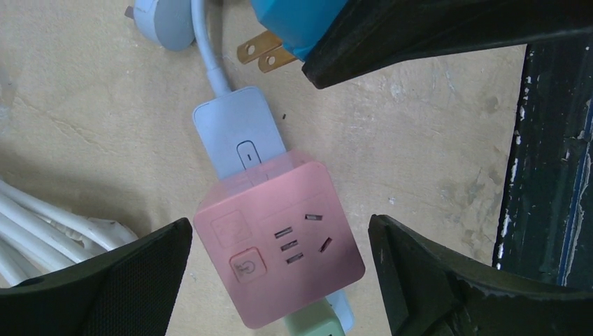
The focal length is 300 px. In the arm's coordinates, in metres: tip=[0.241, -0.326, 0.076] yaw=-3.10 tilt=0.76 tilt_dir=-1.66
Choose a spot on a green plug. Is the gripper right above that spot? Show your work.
Green plug: at (314, 321)
Spot straight below the gripper: (284, 219)
Error right in the image ~ 0.015 m
Error up in the image ~ -0.053 m
Image right, in the arm's axes = (cos(yaw), sin(yaw)) = (cos(-3.10), sin(-3.10)) = (-0.999, -0.042)
Image up, in the arm's axes = (-sin(yaw), cos(yaw)) = (0.042, -0.999)
Move = error right * image right + error up * image up = 0.015 * (-0.999, -0.042) + (-0.053) * (0.042, -0.999) = (-0.017, 0.052) m
Goal = tip + move = (0.241, -0.326) + (-0.017, 0.052) = (0.224, -0.274) m
Length of the move = sqrt((-0.017)**2 + 0.052**2) = 0.055 m
Lined up (within 0.02 m)? 0.055 >= 0.02, so no
